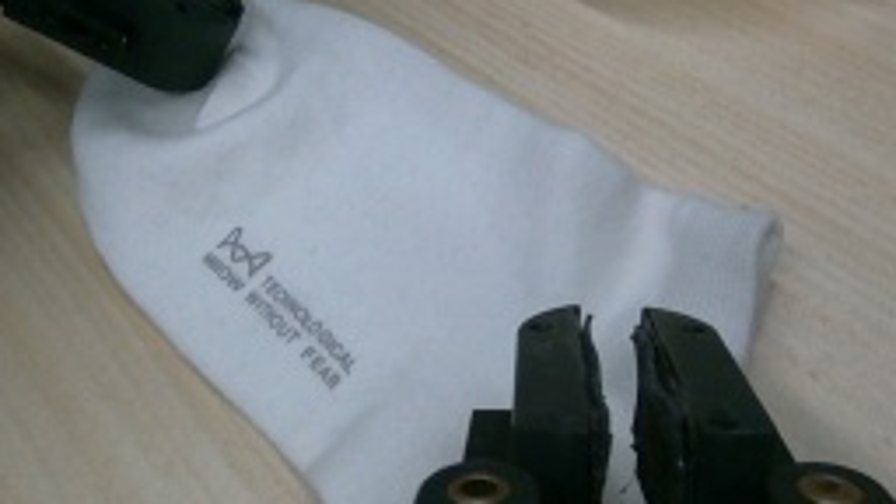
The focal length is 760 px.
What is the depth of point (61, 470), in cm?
14.4
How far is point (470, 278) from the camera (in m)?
0.146
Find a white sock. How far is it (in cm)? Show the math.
Location: (348, 215)
Edges: (302, 472), (599, 150)
Apparent span = sqrt((599 - 302)^2 + (472 - 150)^2) = 438 px
Physical span ≈ 8.4 cm
Depth = focal length * physical span / apparent span = 760 * 8.4 / 438 = 14.6 cm
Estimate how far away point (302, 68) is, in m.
0.174
